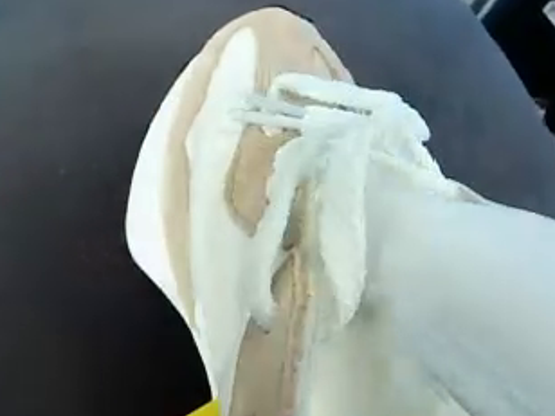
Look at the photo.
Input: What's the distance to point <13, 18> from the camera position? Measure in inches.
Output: Depth: 10.9 in.
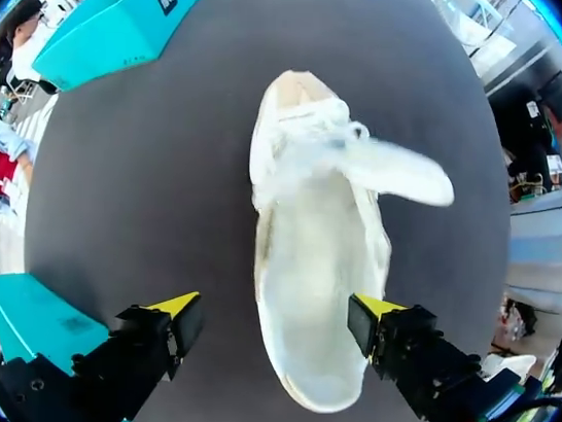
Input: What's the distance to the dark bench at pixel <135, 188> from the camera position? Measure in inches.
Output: Depth: 8.9 in.
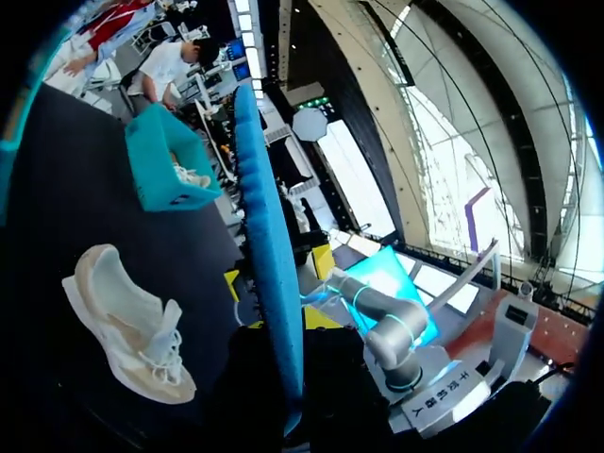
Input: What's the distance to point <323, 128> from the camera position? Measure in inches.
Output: Depth: 179.9 in.
